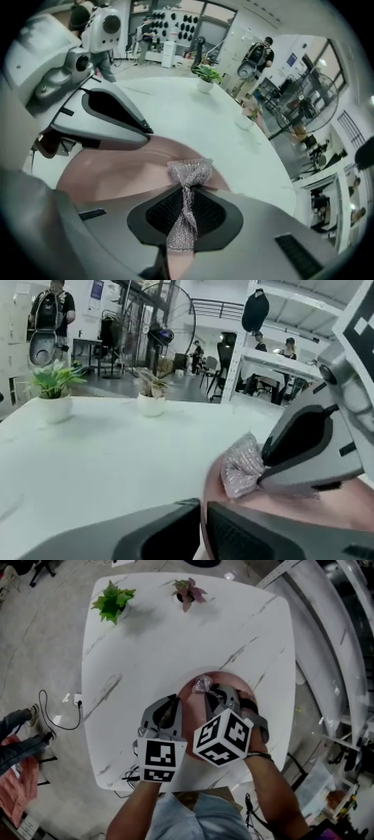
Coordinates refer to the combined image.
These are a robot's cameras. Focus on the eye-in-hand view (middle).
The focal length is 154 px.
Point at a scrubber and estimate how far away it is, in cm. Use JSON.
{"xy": [241, 467], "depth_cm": 15.7}
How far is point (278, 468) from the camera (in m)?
0.132
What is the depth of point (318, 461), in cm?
10.0
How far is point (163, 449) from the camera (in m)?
0.221
